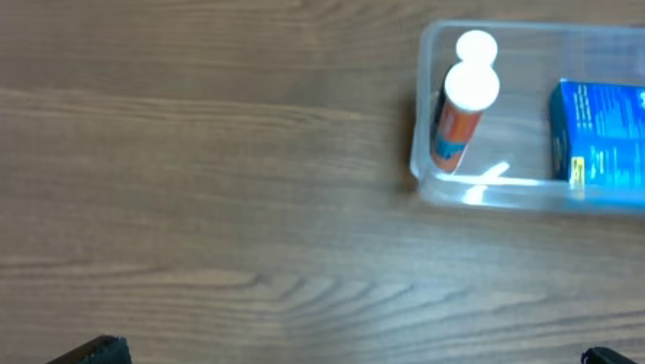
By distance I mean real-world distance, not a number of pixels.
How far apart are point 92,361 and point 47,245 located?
0.40m

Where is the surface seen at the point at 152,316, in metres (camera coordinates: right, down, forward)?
(-0.143, 0.114, 0.404)

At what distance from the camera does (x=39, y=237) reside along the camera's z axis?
432 millimetres

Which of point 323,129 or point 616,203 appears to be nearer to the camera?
point 616,203

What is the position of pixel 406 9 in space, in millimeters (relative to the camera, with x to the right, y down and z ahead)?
(87, -176, 482)

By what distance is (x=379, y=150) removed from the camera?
43.6 centimetres

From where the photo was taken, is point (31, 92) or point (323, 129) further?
point (31, 92)

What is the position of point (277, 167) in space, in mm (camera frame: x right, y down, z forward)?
(-40, -13, 438)

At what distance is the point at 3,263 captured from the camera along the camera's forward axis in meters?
0.43

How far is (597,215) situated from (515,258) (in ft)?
0.28

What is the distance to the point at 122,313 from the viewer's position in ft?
1.33

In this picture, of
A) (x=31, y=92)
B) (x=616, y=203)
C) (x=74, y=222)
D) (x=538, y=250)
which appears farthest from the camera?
(x=31, y=92)

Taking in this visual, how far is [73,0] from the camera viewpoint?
510 mm

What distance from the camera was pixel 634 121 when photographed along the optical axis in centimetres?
39.0

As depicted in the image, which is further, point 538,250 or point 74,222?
point 74,222

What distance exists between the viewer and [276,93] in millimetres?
461

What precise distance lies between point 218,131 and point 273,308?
0.17 m

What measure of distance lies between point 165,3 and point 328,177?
0.836ft

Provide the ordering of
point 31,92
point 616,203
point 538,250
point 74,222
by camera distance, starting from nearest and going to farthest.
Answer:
point 616,203
point 538,250
point 74,222
point 31,92

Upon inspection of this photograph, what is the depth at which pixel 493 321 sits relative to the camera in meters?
0.38

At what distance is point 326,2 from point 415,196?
0.735ft

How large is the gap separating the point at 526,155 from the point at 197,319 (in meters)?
0.33

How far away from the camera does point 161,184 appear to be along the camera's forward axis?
17.32 inches
